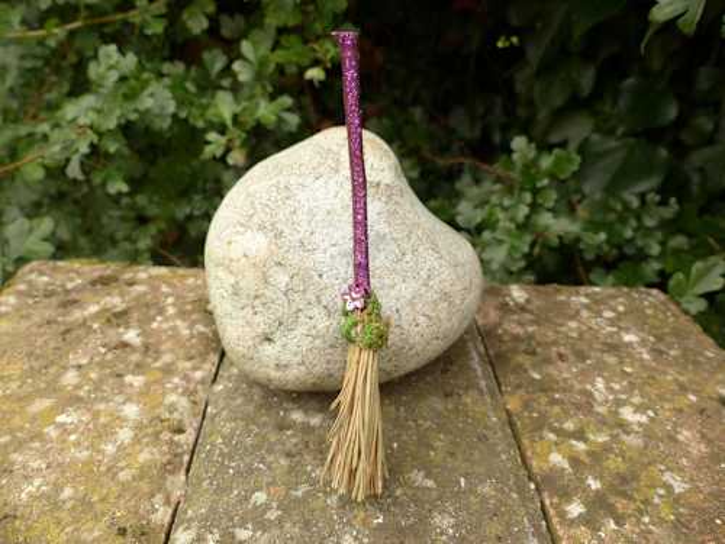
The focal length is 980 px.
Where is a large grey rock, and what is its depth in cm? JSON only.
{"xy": [313, 264], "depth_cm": 32.2}
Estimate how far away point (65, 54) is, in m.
0.465
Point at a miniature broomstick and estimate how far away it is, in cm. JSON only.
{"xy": [357, 322], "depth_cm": 29.9}
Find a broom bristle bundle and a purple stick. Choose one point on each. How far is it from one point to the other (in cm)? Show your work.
Broom bristle bundle: pixel (357, 430), depth ~ 29.6 cm
Purple stick: pixel (355, 155), depth ~ 29.7 cm
Difference in the image plane ~ 8.3 cm
Depth difference = 29.7 - 29.6 = 0.1 cm
Total distance = sqrt(difference in the image plane**2 + depth difference**2) = sqrt(8.3**2 + 0.1**2) = 8.3 cm
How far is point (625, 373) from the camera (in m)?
0.354
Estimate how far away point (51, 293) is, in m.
0.385
